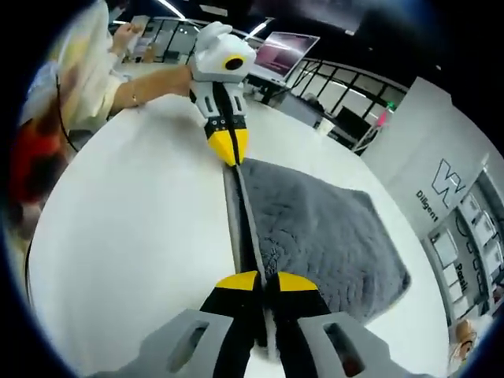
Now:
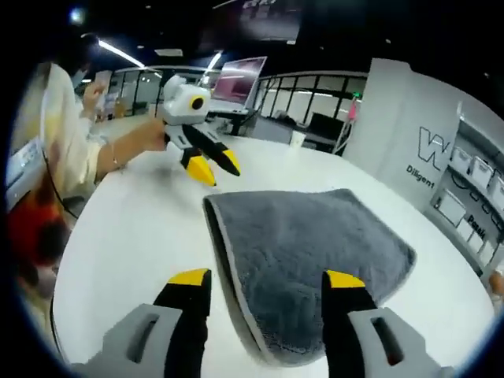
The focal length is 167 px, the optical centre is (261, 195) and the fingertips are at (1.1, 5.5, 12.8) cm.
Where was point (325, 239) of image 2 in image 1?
[341, 238]
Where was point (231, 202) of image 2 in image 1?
[259, 170]
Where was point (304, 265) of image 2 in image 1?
[320, 259]
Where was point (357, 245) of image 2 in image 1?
[366, 253]
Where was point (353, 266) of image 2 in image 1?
[360, 274]
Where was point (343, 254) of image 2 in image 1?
[354, 259]
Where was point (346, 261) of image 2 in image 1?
[355, 268]
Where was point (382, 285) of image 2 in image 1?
[379, 300]
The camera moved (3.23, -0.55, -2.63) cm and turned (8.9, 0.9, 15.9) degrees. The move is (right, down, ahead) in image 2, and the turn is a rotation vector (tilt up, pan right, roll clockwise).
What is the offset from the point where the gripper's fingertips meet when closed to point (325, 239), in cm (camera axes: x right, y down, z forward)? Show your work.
In image 1: (341, 238)
Lens distortion: too large to triangulate
Depth by eye: about 23.4 cm
Right of the camera: about 9.7 cm
Down from the camera: about 6.7 cm
From the fingertips = (right, down, depth) - fingertips = (9.7, 6.7, 23.4) - (1.1, 5.5, 12.8) = (8.6, 1.2, 10.6) cm
If I closed now, would that point be between the fingertips? no
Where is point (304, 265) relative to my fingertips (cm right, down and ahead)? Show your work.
In image 1: (320, 259)
Lens distortion: too large to triangulate
Depth by eye: about 18.3 cm
Right of the camera: about 5.1 cm
Down from the camera: about 8.4 cm
From the fingertips = (right, down, depth) - fingertips = (5.1, 8.4, 18.3) - (1.1, 5.5, 12.8) = (4.0, 2.9, 5.5) cm
If I closed now, would that point be between the fingertips? no
